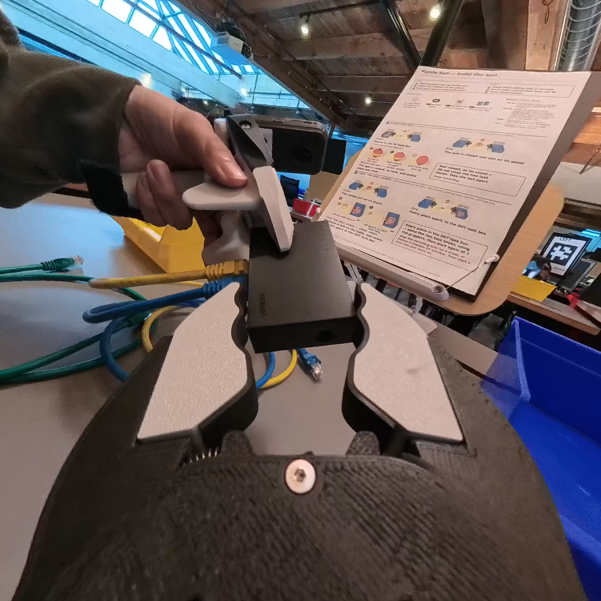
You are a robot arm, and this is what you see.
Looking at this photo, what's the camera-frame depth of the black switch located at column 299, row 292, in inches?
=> It's 5.0 inches away.
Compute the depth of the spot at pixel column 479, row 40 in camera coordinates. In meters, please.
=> Roughly 3.348 meters from the viewpoint.
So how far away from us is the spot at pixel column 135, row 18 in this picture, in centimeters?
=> It's roughly 465.8 centimeters from the lens.
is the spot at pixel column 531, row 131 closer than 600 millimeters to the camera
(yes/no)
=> Yes
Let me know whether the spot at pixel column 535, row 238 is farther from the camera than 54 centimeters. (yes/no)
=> No
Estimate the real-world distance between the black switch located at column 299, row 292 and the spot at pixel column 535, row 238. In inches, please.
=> Around 15.8 inches, point to point.
